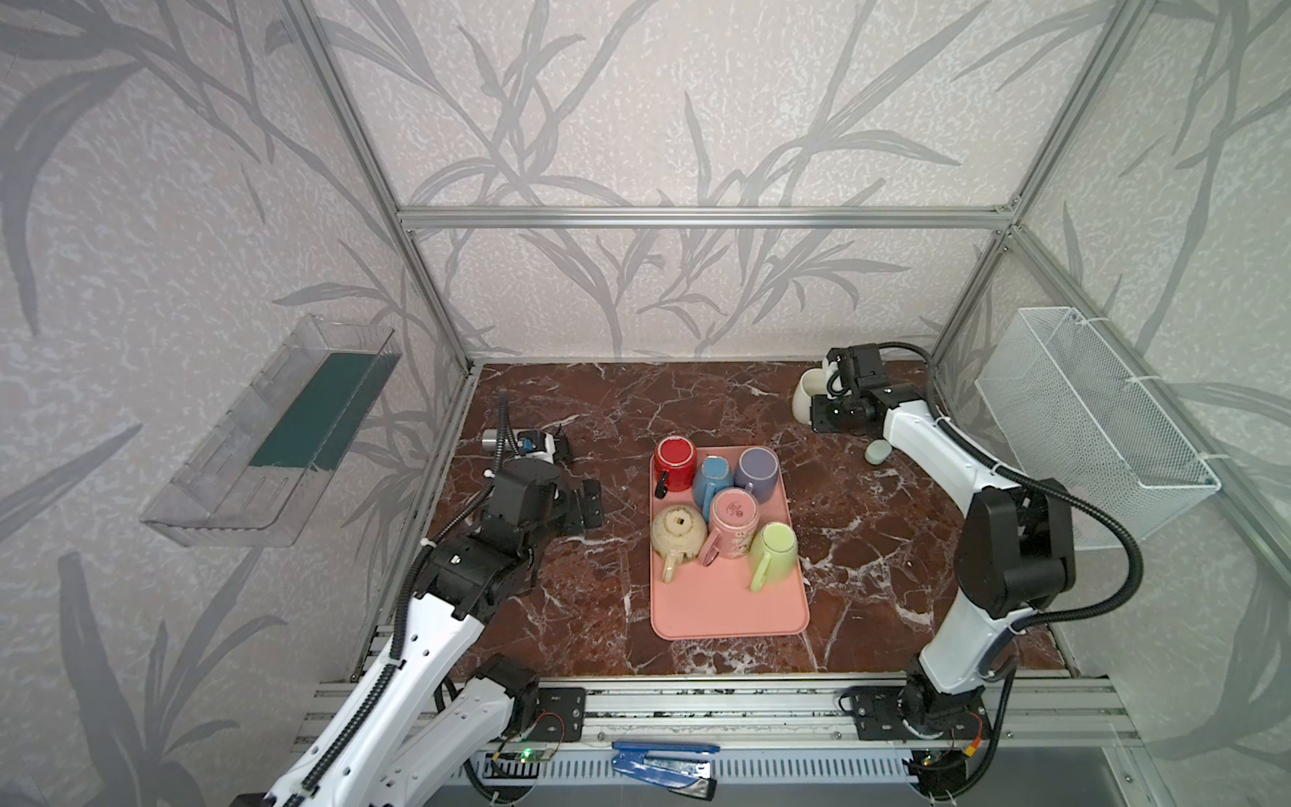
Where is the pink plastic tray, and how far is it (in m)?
(776, 509), 0.982 m
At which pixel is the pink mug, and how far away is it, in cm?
(734, 508), 85.6 cm
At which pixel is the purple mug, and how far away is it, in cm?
(758, 465), 94.6 cm
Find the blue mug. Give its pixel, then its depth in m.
(714, 472), 0.910 m
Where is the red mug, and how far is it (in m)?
(675, 454), 0.961 m
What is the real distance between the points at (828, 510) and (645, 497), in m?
0.366
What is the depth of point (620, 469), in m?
1.042
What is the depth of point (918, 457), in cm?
61.7
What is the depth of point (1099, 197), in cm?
80.8
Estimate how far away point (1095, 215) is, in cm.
81.0
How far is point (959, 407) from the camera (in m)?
1.202
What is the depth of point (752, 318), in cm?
119.8
